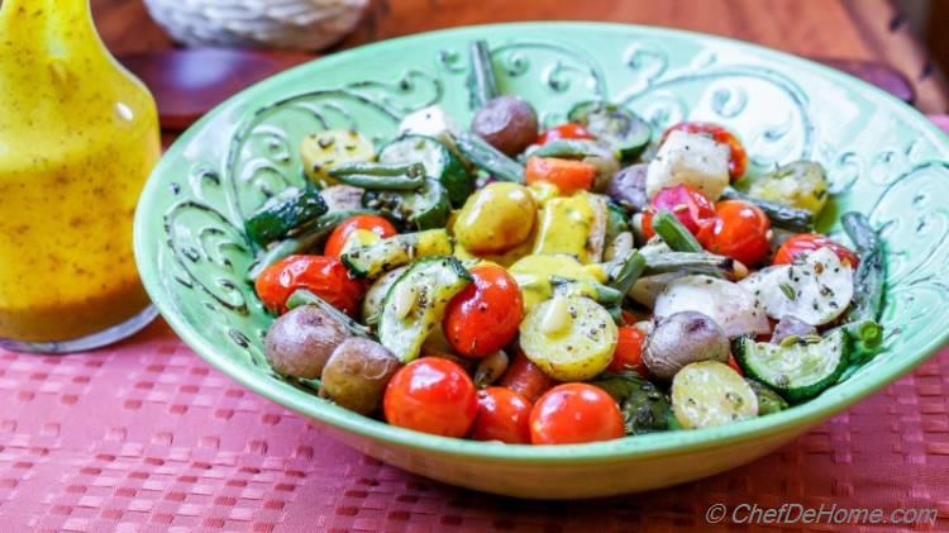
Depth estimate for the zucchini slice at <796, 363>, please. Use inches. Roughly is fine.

17

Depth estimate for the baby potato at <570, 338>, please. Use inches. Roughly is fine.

17

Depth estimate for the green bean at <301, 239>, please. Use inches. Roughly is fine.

20

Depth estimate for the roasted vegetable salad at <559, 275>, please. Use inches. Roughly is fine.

18

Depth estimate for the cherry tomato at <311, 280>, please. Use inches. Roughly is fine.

18

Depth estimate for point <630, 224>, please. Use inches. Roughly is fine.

20

